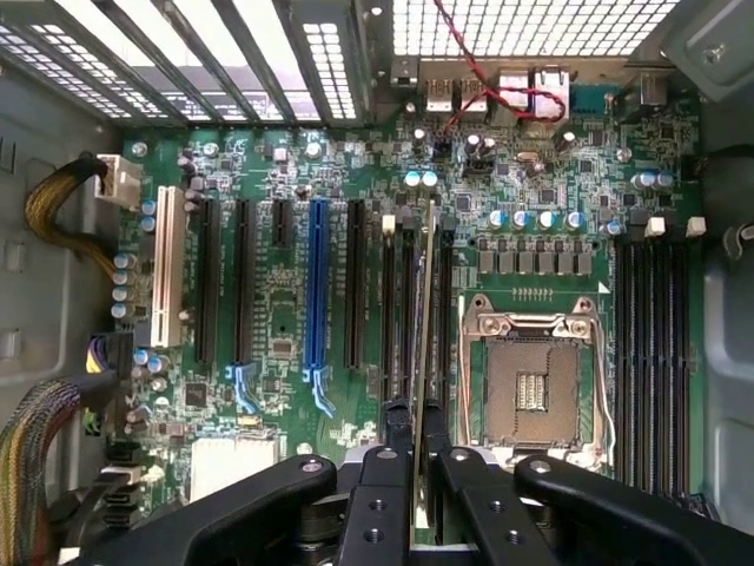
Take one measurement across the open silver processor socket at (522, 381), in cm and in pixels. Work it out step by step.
Actual span ≈ 7.6 cm
Opposite edges: (461, 380), (605, 383)
Span in the image = sqrt((605 - 461)^2 + (383 - 380)^2) = 144 px
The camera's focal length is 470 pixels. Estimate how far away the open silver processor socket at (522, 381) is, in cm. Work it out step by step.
Depth = focal length * actual span / span in the image = 470 * 7.6 / 144 = 24.8 cm
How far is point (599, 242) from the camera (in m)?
0.25
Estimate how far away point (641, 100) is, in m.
0.23
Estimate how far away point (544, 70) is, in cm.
22.4
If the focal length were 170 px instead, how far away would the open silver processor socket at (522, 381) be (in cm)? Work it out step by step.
Depth = focal length * actual span / span in the image = 170 * 7.6 / 144 = 9.0 cm
